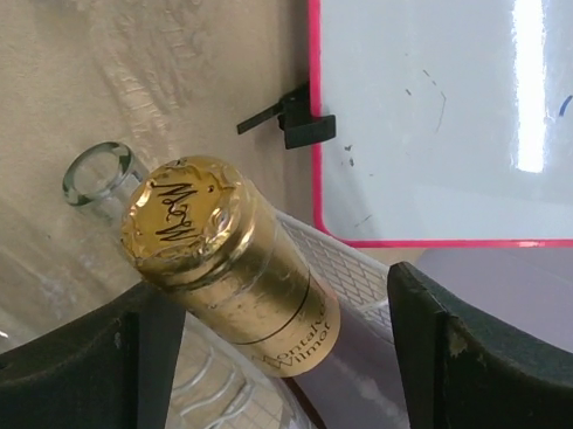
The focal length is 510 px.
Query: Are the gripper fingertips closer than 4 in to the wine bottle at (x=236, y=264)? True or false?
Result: True.
